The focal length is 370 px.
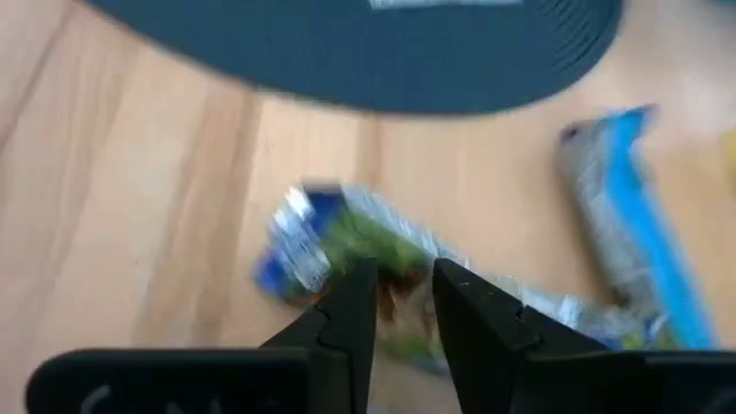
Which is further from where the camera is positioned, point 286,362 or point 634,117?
point 634,117

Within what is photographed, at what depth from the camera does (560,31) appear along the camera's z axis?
0.629ft

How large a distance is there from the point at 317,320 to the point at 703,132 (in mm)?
238

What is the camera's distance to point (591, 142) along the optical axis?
151mm

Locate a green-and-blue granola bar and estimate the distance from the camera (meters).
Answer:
[344,248], 0.108 meters

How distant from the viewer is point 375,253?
0.110 metres

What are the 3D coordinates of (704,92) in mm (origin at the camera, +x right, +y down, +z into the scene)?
(193, -67, 212)

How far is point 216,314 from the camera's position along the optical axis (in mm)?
104

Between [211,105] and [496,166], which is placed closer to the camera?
[211,105]

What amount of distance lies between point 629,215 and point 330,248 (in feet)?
0.372

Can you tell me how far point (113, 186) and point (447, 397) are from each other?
11.8 centimetres

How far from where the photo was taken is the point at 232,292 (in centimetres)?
10.7

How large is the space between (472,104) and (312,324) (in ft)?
0.408

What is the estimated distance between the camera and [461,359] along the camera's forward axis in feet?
0.273

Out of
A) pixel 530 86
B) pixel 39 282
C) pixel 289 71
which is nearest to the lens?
pixel 39 282

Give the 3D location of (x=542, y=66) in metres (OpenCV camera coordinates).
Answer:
(0.083, -0.069, 0.178)

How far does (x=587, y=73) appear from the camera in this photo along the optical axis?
0.613 ft

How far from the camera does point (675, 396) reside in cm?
3.6
